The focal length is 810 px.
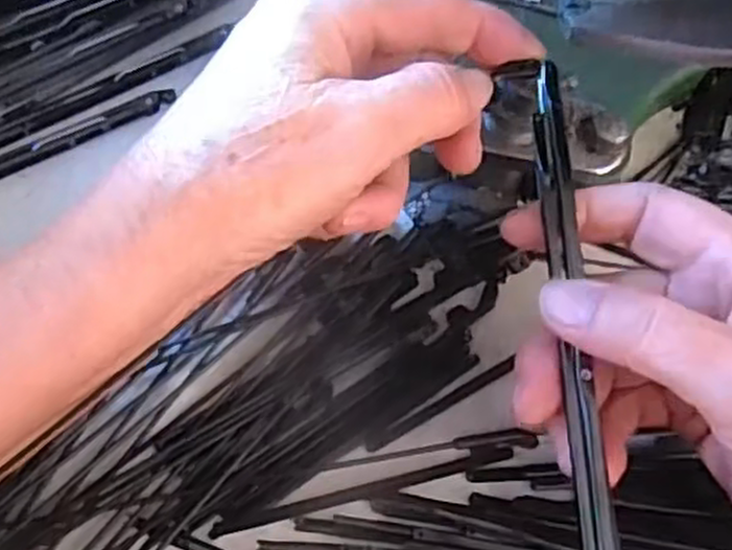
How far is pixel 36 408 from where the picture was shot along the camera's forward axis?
0.190 meters

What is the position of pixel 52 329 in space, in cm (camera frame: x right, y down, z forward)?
(-7.4, 1.3, 18.3)

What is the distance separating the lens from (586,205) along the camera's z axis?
24.3 centimetres

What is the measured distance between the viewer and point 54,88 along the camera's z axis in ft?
0.990

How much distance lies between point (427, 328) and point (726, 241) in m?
0.100

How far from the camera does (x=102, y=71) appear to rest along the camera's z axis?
307 mm

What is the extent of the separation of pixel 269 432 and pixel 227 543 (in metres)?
0.037

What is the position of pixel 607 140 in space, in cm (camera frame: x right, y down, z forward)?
(8.0, -4.5, 28.2)

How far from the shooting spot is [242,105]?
193 mm

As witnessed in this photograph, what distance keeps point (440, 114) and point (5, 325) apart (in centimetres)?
12.0

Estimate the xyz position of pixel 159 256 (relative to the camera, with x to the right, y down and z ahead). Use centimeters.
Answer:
(-4.8, -0.4, 18.4)

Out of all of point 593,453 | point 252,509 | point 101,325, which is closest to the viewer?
point 101,325

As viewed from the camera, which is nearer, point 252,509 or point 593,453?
point 593,453

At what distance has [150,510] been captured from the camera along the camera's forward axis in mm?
247

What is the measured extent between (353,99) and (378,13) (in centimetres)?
3.7

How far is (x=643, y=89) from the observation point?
0.312 m

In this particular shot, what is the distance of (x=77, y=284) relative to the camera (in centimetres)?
18.2

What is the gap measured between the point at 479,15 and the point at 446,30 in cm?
1.2

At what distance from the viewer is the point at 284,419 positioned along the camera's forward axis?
0.864ft

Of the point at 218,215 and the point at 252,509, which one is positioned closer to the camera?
the point at 218,215

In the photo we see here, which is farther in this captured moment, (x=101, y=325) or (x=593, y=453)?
(x=593, y=453)

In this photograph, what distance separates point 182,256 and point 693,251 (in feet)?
0.460

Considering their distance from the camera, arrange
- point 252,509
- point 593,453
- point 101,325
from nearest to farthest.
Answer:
point 101,325 → point 593,453 → point 252,509
